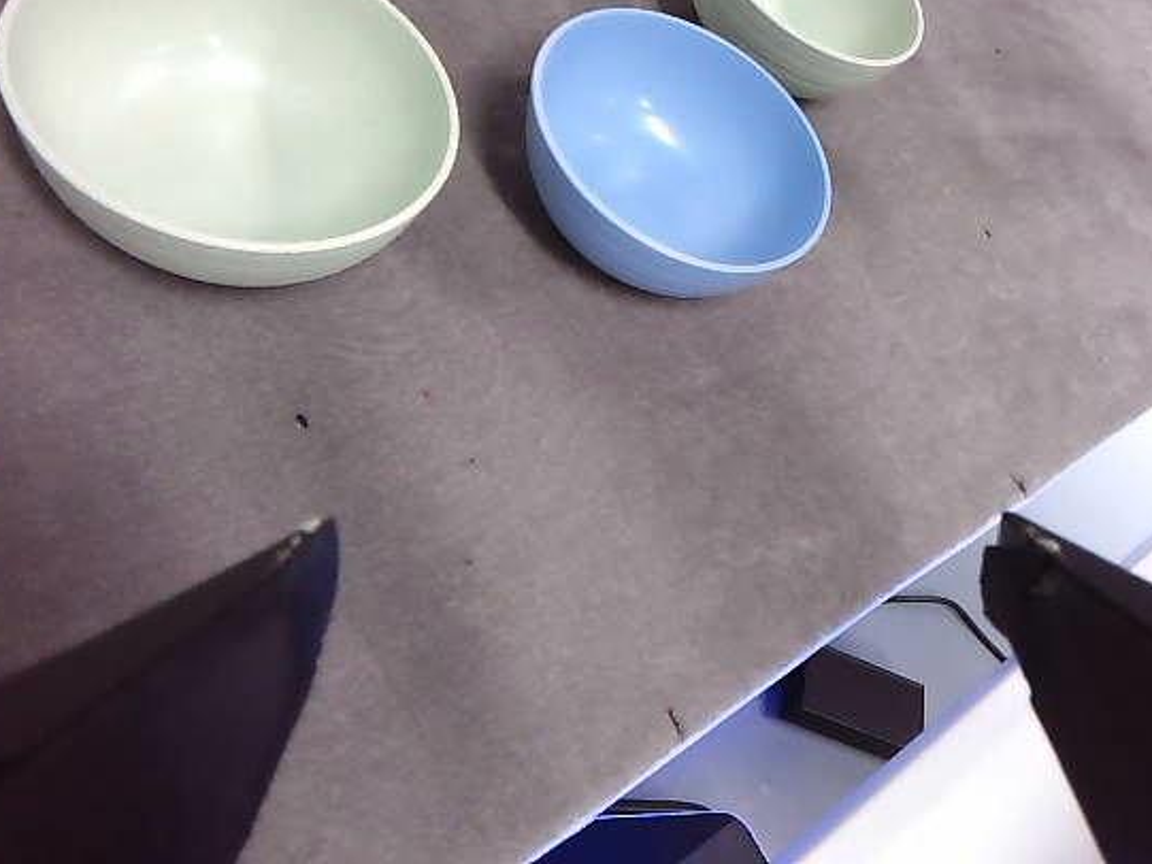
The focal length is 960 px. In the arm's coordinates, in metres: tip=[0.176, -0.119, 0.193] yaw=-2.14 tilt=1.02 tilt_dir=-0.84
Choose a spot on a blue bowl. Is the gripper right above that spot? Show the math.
Blue bowl: at (680, 154)
Where the gripper would land: (393, 803)
Error right in the picture ≈ 0.088 m
Error up in the picture ≈ 0.291 m
Picture right, in the arm's axes = (cos(yaw), sin(yaw)) = (cos(-2.14), sin(-2.14)) = (-0.539, -0.842)
Picture up, in the arm's axes = (-sin(yaw), cos(yaw)) = (0.842, -0.539)
Move = error right × picture right + error up × picture up = 0.088 × (-0.539, -0.842) + 0.291 × (0.842, -0.539) = (0.198, -0.231) m
Target = tip + move = (0.176, -0.119) + (0.198, -0.231) = (0.374, -0.350) m
Length of the move = √(0.198² + (-0.231)²) = 0.304 m
Lined up (within 0.02 m)? 0.304 ≥ 0.02, so no
